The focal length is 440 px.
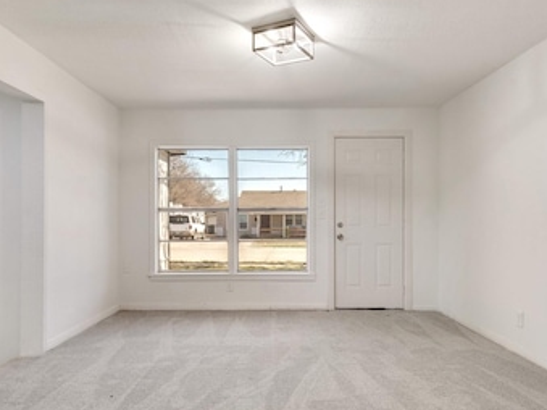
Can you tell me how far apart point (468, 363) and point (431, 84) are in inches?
101

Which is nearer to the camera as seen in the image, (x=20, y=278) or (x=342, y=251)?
(x=20, y=278)

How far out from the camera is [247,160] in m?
5.24

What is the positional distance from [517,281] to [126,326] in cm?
349

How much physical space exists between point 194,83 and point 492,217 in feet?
9.68

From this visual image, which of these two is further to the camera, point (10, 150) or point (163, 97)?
point (163, 97)

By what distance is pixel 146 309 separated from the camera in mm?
4998

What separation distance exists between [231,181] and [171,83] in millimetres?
1462

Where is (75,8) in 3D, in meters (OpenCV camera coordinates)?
(-1.20, -1.17, 2.65)

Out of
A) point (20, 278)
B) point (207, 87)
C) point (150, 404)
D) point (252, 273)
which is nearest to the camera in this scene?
point (150, 404)

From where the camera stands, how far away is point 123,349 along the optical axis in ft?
11.4

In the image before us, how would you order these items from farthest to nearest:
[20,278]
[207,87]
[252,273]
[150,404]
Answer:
[252,273], [207,87], [20,278], [150,404]

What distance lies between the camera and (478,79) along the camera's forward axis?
13.5 feet

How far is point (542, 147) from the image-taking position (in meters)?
3.17

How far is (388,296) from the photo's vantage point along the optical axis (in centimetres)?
513

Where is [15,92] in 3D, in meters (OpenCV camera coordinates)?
(-1.90, -0.82, 3.20)

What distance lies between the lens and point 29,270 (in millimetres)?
3434

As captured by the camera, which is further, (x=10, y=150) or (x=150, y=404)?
(x=10, y=150)

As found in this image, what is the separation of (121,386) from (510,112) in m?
3.56

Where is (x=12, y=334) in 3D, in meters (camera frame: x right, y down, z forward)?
(-2.12, 1.06, 3.46)

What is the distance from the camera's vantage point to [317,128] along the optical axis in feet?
17.0

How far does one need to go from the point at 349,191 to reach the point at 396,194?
55 cm

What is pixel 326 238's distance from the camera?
513cm
